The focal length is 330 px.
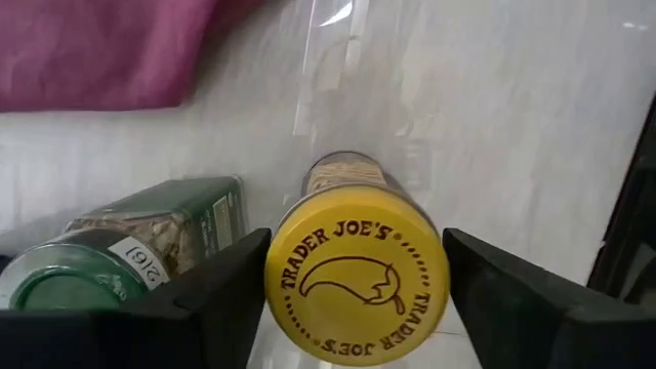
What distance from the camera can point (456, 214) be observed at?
19.1cm

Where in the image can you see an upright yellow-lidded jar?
(358, 277)

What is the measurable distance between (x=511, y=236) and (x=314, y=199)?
0.159 m

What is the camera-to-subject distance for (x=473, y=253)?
8.6cm

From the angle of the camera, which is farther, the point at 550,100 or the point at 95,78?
the point at 550,100

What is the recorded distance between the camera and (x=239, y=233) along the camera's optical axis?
17.7cm

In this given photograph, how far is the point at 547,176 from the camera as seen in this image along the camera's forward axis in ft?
0.611

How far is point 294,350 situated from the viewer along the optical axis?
0.211 meters

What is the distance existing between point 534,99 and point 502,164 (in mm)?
38

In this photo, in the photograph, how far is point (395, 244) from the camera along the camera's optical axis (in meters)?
0.079

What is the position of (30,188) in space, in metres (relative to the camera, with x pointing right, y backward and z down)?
(-0.174, -0.190, 0.000)

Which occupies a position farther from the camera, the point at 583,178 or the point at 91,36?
the point at 583,178

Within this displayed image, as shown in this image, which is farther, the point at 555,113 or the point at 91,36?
the point at 555,113

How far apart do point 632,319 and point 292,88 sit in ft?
0.532

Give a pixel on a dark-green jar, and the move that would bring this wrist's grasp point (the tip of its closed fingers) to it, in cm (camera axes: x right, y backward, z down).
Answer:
(124, 257), offset (-6.7, 1.8, 0.0)

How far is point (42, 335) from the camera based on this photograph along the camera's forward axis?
0.111 feet

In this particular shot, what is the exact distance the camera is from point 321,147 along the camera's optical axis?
0.184m

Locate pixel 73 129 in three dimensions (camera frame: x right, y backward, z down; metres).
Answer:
(-0.144, -0.183, -0.032)

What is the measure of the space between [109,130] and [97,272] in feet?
0.422
